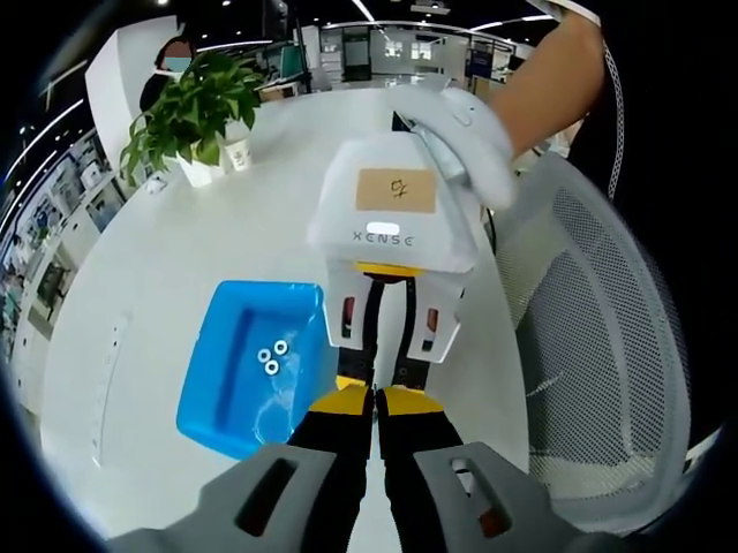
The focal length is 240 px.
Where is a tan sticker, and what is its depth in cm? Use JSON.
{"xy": [385, 189], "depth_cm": 7.4}
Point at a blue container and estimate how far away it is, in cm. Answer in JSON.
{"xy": [236, 408], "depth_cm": 19.1}
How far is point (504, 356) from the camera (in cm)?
22.3
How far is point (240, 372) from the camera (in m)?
0.215
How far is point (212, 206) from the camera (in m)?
0.414
